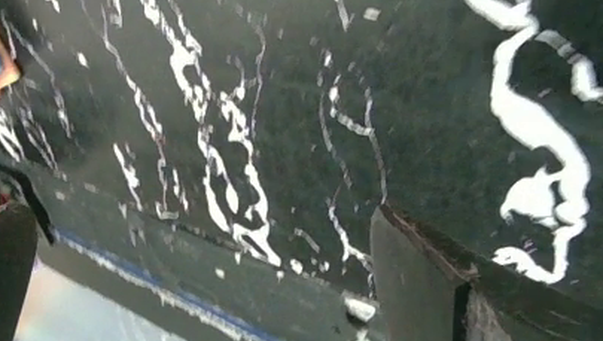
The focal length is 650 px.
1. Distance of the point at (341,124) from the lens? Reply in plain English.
The scene depth at the point at (341,124) is 226 millimetres.
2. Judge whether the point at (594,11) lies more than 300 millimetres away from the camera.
no
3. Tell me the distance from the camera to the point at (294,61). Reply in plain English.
The point at (294,61) lies at roughly 221 millimetres from the camera.
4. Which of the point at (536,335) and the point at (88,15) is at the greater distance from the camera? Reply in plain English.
Of the two, the point at (536,335) and the point at (88,15), the farther is the point at (88,15).
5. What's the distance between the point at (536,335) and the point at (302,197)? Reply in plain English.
A straight line from the point at (536,335) to the point at (302,197) would be 191 millimetres long.
